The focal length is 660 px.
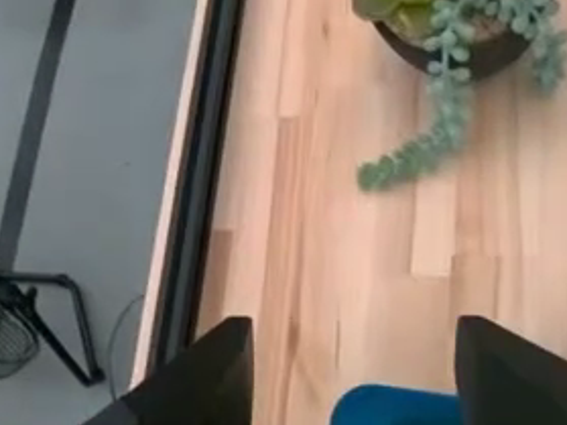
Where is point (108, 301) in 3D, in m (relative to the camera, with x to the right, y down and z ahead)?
(-0.406, 0.209, 1.533)

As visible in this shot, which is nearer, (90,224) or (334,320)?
(334,320)

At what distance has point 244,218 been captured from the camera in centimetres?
42.8

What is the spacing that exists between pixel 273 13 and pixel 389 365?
0.853 ft

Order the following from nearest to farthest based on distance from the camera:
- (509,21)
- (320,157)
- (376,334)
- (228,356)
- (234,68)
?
(228,356) < (509,21) < (376,334) < (320,157) < (234,68)

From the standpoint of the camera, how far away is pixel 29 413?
1.478 m

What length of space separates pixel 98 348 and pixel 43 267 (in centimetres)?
27.8

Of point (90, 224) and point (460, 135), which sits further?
point (90, 224)

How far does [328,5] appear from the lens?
457mm

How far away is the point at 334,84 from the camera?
434 millimetres

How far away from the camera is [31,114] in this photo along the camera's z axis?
1.833 meters

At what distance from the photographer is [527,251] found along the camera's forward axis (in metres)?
0.354

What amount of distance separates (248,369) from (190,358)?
1.4 centimetres

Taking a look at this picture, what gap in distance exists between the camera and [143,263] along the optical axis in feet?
5.020

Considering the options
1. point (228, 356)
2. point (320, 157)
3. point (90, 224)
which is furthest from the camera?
point (90, 224)

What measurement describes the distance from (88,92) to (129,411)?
181.3 centimetres

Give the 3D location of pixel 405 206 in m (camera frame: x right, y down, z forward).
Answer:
(0.072, -0.003, 0.389)

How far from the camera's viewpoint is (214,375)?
0.082m

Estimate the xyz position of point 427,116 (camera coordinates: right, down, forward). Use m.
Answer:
(0.088, -0.058, 0.401)

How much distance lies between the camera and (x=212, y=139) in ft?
1.445

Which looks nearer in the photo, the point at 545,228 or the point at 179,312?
the point at 545,228

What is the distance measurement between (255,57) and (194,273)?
15.9 centimetres

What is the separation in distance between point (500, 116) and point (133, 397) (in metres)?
0.349
